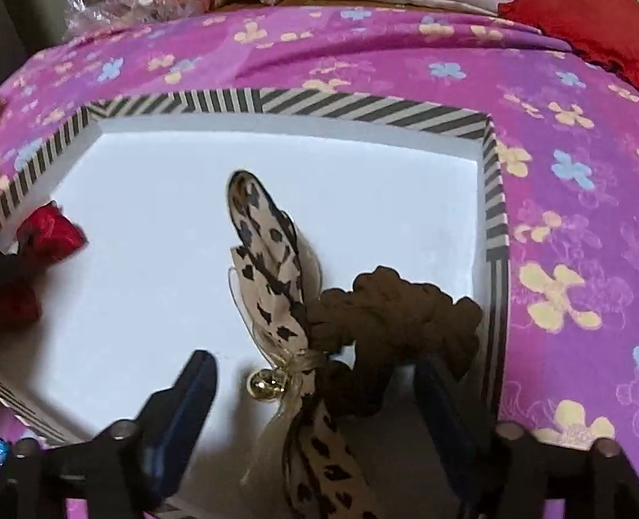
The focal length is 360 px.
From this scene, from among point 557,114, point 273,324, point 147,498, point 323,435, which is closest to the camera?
point 147,498

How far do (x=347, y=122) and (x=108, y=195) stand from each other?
17.4 centimetres

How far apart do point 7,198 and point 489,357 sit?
12.83 inches

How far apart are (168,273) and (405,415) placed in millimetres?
135

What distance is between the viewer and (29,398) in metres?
0.140

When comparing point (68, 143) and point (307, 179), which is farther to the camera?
point (68, 143)

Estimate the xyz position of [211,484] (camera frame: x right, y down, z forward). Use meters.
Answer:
(-0.042, 0.089, 0.119)

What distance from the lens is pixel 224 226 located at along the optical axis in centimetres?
19.5

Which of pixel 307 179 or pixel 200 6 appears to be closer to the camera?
pixel 307 179

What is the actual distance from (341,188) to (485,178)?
0.080 metres

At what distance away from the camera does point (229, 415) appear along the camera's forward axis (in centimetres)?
13.5

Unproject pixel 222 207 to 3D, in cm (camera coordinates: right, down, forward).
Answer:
(-5.6, -3.0, 20.3)

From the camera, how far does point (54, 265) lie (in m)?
0.194

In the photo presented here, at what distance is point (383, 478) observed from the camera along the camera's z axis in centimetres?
11.7

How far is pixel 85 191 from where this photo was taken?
0.234 metres

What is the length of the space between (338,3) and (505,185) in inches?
22.96

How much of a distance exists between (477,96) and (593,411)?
0.251 metres

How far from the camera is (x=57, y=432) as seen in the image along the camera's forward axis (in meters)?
0.118

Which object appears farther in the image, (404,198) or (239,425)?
(404,198)

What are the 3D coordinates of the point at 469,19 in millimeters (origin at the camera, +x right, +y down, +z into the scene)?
(178, -284, 332)

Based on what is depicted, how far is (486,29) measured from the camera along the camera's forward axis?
1.009ft

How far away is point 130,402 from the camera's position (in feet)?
0.459

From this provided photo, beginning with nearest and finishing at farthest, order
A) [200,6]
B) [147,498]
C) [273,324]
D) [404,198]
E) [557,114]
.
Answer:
1. [147,498]
2. [273,324]
3. [404,198]
4. [557,114]
5. [200,6]
